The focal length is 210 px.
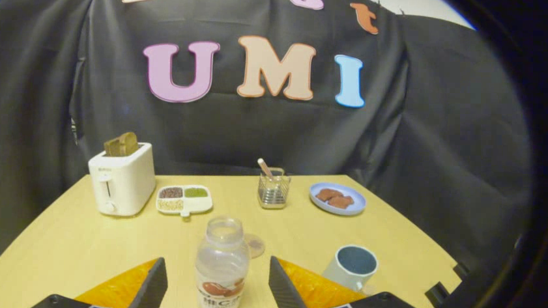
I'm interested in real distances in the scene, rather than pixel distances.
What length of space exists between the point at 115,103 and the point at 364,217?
3.368 ft

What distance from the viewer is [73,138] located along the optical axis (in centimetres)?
59.5

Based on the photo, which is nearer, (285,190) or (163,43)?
(285,190)

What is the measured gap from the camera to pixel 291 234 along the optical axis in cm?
46.9

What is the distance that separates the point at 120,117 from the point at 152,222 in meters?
0.565

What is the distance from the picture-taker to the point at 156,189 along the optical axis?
0.575 metres

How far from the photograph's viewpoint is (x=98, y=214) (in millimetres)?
389

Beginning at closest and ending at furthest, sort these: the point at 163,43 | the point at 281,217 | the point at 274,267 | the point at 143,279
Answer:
the point at 143,279 < the point at 274,267 < the point at 281,217 < the point at 163,43

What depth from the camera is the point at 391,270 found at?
1.128 feet

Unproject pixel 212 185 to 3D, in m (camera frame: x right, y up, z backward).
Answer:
(-0.203, -0.119, -0.685)

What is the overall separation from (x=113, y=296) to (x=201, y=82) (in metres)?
0.841

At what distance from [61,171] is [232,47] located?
913mm

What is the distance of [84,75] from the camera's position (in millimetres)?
573

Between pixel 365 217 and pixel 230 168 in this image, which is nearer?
pixel 365 217

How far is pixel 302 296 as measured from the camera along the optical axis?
3.39 inches

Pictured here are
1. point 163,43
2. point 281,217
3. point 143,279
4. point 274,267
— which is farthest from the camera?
point 163,43

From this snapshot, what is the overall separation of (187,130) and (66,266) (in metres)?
0.703

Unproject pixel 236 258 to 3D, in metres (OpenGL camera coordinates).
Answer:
(-0.033, -0.117, -0.183)

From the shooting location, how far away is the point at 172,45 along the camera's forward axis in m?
0.686

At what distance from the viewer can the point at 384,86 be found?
1006 millimetres

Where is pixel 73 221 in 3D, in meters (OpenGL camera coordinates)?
(-0.493, -0.180, -0.330)

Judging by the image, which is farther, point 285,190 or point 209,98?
point 209,98

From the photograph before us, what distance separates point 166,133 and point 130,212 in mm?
463
